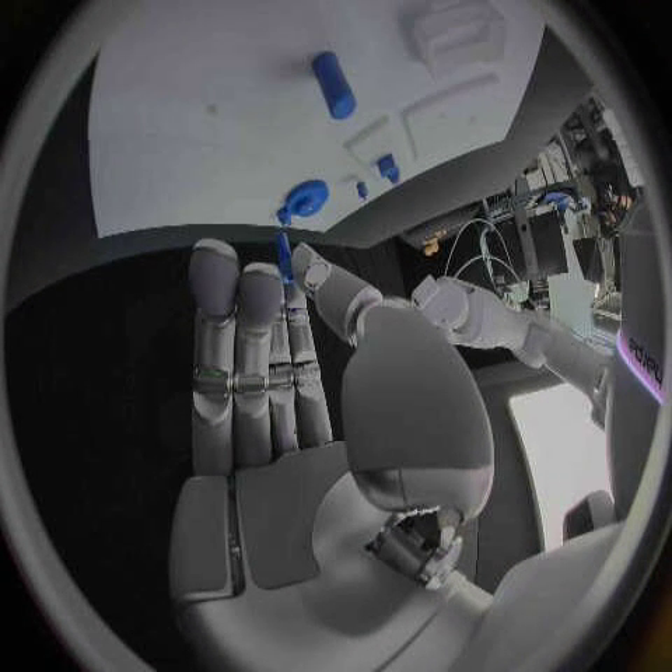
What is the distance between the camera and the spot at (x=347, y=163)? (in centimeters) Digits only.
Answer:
19.5
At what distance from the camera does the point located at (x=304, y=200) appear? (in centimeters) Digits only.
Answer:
22.8
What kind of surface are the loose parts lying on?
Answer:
A flat white tabletop
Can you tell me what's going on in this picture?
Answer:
A grey robot hand with long jointed fingers reaches toward a white table with several blue parts on it, with cluttered equipment off to the right.
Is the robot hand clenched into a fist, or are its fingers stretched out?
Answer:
The fingers are stretched out rather than clenched into a fist.
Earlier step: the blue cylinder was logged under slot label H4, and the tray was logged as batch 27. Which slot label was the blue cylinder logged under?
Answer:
The blue cylinder was logged under slot label H4.
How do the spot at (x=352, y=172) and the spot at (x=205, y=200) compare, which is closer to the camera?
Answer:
spot at (x=205, y=200)
